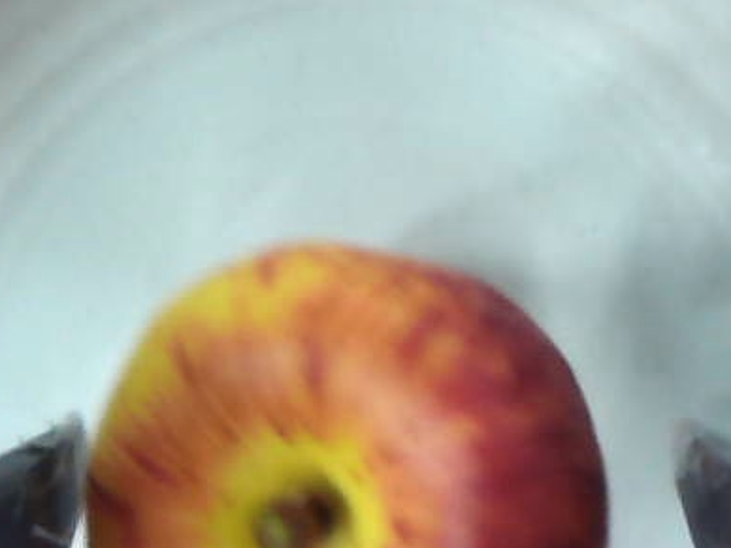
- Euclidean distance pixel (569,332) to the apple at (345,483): 7.7 centimeters
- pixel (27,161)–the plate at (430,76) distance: 8.6 centimeters
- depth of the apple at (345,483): 9.6 centimeters
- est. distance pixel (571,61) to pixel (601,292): 4.4 centimeters
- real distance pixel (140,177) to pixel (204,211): 1.6 centimeters
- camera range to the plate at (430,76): 17.0 centimeters
